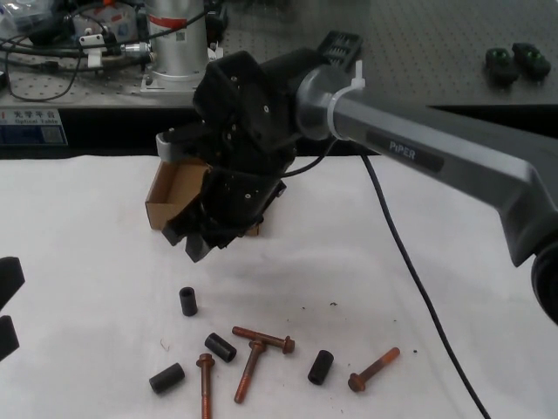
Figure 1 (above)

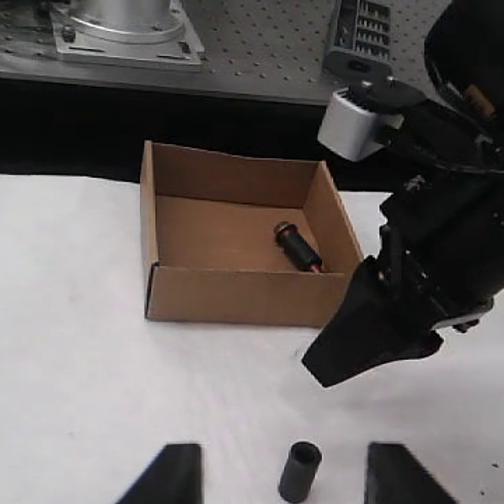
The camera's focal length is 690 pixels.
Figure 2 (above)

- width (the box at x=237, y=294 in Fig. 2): 15.5 centimeters
